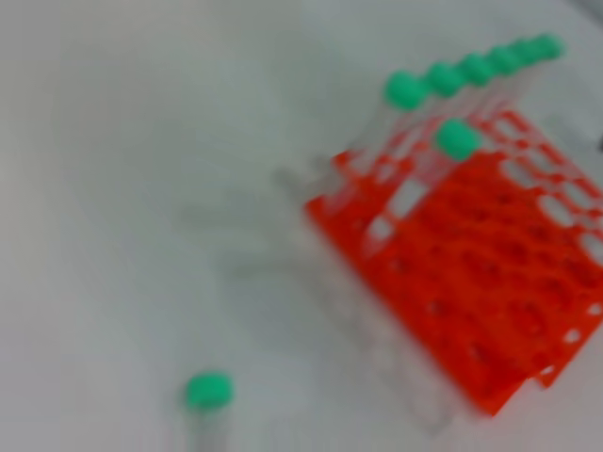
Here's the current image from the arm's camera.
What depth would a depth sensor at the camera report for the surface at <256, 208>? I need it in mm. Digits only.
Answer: 366
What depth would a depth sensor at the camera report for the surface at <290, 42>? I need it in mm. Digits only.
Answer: 489
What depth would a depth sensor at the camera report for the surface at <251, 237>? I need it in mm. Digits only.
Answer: 350
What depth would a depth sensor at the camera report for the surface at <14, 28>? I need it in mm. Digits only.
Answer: 373
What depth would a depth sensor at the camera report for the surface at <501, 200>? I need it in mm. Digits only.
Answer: 384
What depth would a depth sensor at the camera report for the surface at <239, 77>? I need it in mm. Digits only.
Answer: 435
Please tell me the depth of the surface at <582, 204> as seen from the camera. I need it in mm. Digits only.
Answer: 449
